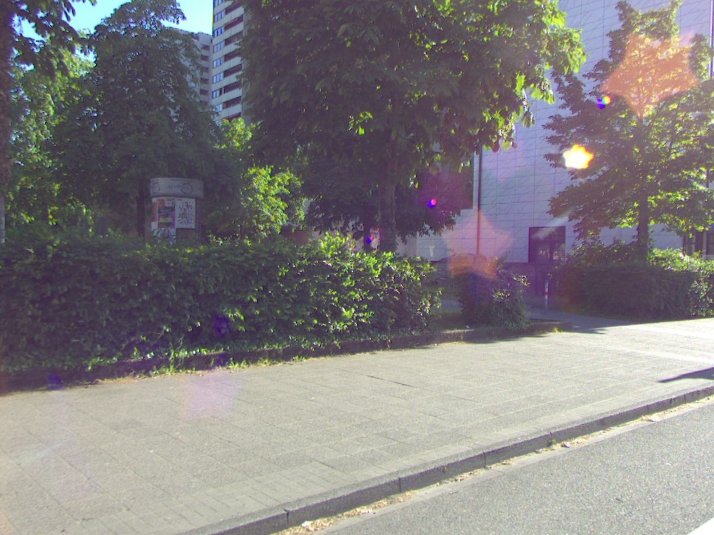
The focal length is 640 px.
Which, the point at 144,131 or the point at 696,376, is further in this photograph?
the point at 144,131

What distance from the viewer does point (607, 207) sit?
23.5 metres

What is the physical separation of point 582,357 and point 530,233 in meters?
27.8

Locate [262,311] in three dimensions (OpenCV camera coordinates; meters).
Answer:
(-1.33, 0.59, 8.81)

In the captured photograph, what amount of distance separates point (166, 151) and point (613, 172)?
13698 mm

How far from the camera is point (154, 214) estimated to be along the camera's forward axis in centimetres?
1281

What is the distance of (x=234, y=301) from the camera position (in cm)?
845

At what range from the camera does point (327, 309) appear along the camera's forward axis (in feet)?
31.3

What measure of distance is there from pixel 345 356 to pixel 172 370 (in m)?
2.60

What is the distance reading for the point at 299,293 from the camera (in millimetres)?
9341

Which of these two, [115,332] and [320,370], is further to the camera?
[320,370]

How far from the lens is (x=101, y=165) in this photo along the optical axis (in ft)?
60.4

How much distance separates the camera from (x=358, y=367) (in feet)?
27.2

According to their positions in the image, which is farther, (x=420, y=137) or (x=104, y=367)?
(x=420, y=137)

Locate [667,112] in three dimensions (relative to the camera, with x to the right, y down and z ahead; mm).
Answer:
(10046, -4858, 21972)

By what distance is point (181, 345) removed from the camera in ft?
25.4

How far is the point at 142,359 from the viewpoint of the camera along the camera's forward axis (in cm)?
726

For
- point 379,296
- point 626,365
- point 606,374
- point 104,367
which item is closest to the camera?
point 104,367

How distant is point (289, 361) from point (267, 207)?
1052 inches

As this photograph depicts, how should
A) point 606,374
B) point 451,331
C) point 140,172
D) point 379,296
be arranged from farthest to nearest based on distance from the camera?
point 140,172
point 451,331
point 379,296
point 606,374

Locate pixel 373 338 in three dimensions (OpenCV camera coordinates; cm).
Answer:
(24, 107, 1009)

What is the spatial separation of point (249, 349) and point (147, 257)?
5.91 feet

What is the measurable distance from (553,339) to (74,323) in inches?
333
